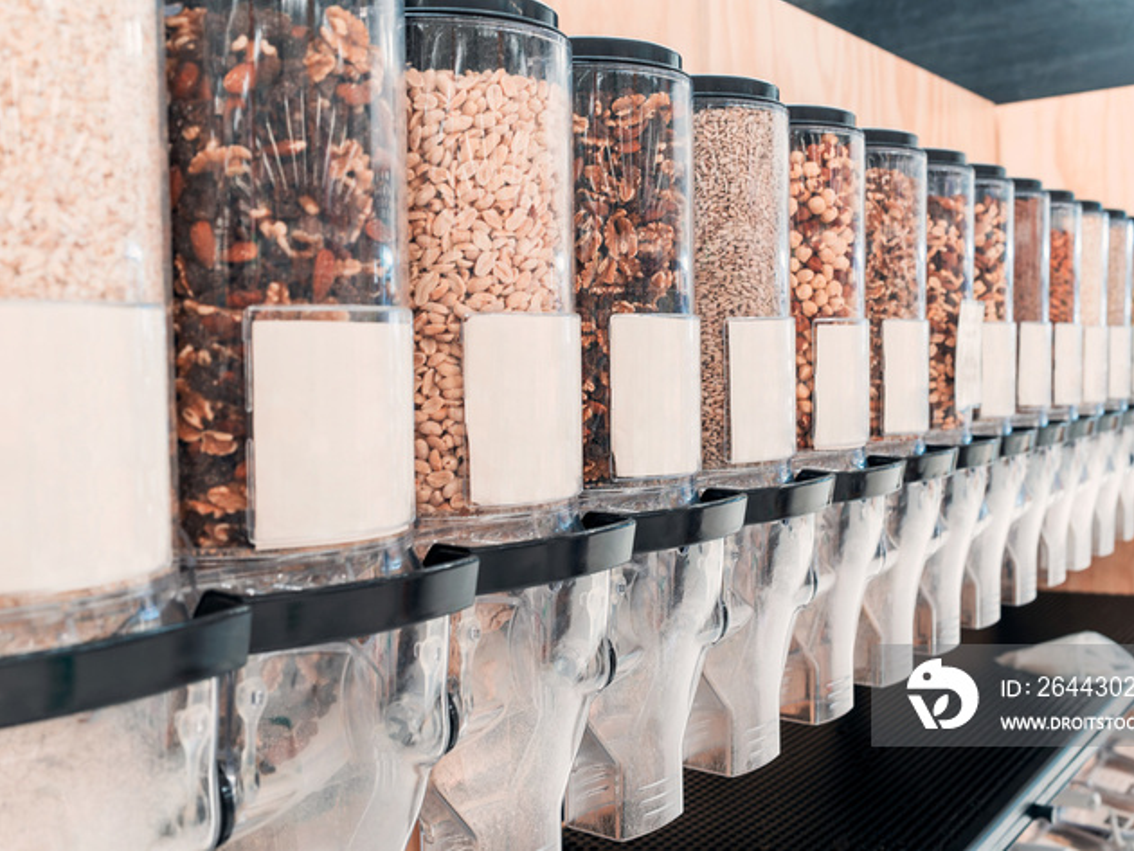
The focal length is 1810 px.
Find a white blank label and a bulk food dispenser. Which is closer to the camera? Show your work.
White blank label: at (330, 430), depth ~ 124.1 cm
Bulk food dispenser: at (643, 416), depth ~ 159.0 cm
Compare the depths: 124.1 < 159.0
Closer: white blank label
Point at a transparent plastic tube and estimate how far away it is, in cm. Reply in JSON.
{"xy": [756, 630], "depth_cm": 181.0}
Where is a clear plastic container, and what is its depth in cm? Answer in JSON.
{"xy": [490, 261], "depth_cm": 142.1}
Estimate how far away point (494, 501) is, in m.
1.405
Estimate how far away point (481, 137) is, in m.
1.426
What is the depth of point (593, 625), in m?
1.494
